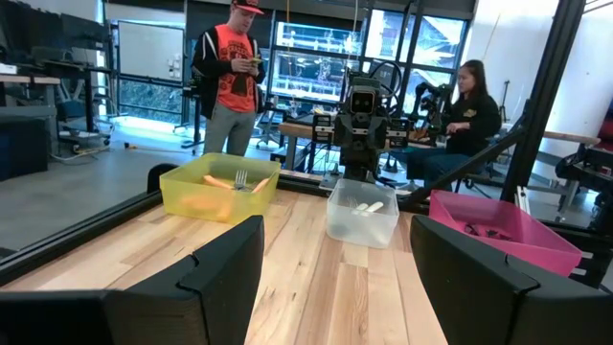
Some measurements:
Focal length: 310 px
From the viewpoint of this photo, the surface at (171, 77) is 4.63 m away.
In this photo, of the surface at (100, 190) and the surface at (392, 215), the one closer to the camera is the surface at (392, 215).
The distance from the camera to the surface at (569, 105) comes out to 3.27 m.
The image puts the surface at (457, 49) at a depth of 4.09 m.
For the surface at (461, 132) versus the surface at (585, 84), closer to the camera is the surface at (461, 132).
